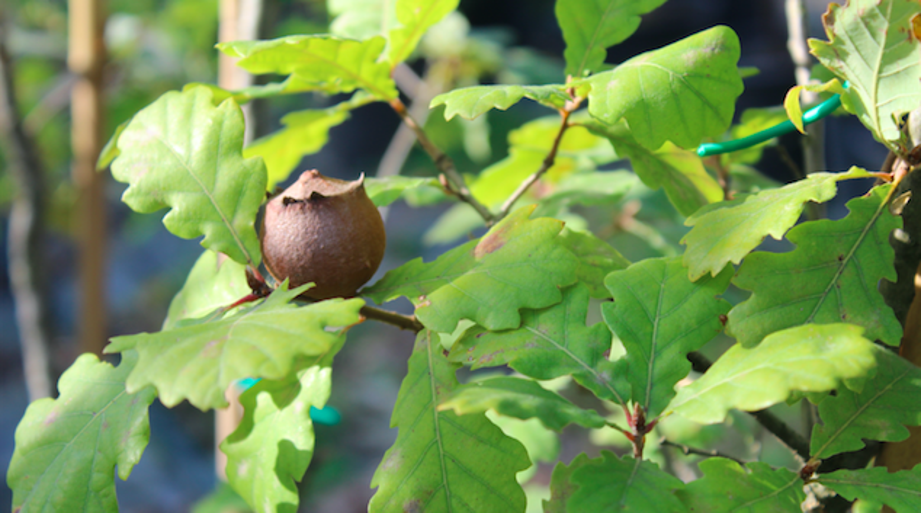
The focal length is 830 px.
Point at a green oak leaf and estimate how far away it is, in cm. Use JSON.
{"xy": [234, 348], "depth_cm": 15.9}
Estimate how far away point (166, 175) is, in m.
0.20
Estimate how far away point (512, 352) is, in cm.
18.2
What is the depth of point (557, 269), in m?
0.19
